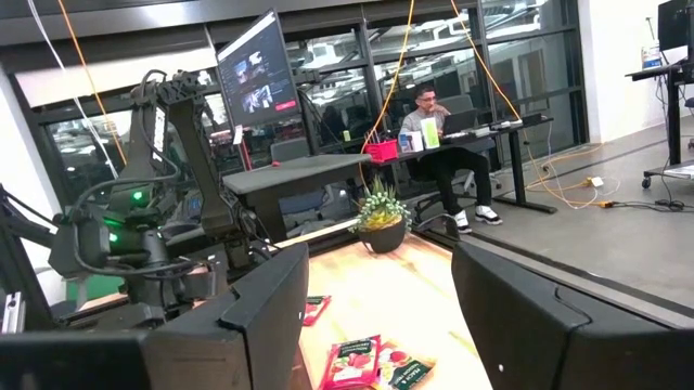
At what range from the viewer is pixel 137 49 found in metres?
3.409

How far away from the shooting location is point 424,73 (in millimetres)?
4173

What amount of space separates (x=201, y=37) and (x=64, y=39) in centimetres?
120.9

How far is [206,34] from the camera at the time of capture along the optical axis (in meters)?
3.517

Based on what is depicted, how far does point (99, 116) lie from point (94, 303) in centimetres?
345.6

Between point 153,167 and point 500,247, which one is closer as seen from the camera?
point 153,167

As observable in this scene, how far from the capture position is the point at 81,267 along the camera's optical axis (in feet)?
1.172

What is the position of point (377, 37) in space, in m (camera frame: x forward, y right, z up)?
(3.979, 0.277, 1.801)

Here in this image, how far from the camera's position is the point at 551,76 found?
4677 mm

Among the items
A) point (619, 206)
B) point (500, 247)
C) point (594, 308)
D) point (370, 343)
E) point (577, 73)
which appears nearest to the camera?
point (594, 308)

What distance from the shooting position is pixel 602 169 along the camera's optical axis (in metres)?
3.845

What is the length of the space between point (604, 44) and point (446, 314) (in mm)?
5523

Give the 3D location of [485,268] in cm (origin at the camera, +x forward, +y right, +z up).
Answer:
(8.5, 3.2, -1.8)

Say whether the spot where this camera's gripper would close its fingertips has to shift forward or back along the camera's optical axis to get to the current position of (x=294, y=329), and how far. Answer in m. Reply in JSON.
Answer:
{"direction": "back", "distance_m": 0.022}

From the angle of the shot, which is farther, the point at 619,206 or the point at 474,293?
the point at 619,206

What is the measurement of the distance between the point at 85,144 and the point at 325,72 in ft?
8.296

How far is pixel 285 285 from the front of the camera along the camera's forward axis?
79 mm

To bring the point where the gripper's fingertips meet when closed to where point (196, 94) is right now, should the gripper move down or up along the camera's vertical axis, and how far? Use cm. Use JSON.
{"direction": "up", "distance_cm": 19.6}

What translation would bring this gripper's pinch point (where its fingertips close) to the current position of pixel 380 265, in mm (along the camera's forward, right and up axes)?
(542, 39, -112)

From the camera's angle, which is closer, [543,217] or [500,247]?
[500,247]

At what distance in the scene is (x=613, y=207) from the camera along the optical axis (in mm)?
2820

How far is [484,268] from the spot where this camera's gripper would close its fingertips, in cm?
3.2

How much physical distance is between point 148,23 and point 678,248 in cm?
456.5

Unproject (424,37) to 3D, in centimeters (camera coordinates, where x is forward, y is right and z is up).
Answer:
(412.5, 83.7, 186.9)

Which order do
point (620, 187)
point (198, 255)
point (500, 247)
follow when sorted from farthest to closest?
point (620, 187), point (500, 247), point (198, 255)

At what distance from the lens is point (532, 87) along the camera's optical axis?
463.4 centimetres

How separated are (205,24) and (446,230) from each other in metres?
3.731
